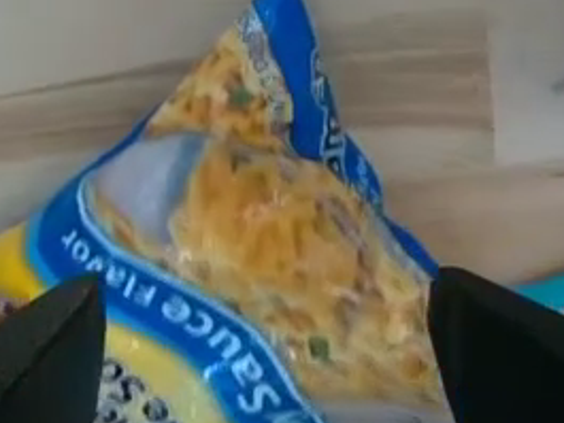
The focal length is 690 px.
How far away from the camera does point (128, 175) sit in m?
0.16

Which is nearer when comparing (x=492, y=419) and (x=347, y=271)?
(x=492, y=419)

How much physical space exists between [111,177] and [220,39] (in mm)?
41

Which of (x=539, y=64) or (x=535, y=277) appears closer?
(x=539, y=64)

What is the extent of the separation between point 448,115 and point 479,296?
0.306ft

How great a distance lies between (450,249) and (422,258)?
36 mm

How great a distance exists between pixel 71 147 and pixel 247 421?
8.7cm

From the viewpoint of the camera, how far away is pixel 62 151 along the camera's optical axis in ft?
0.62

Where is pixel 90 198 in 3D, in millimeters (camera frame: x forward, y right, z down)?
(160, -46, -3)

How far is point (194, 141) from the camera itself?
0.511ft

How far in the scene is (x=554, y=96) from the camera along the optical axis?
17.8 cm

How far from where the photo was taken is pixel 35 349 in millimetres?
76

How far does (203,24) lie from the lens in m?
0.17

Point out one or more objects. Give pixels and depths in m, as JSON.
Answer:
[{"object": "yellow-and-blue snack bag", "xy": [252, 298], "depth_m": 0.160}]

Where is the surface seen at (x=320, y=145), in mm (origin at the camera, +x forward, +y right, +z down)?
(162, 8, -15)

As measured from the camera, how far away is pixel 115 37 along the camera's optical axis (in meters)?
0.17

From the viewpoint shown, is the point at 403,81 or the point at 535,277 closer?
the point at 403,81

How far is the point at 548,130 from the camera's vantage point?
184mm
